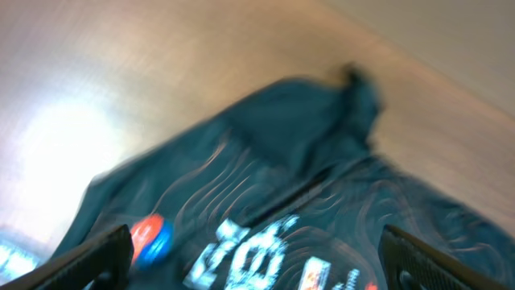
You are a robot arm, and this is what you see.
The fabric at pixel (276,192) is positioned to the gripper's right.
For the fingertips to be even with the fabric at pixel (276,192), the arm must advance 16 cm.
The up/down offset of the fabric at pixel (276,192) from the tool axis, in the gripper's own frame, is 10 cm down.
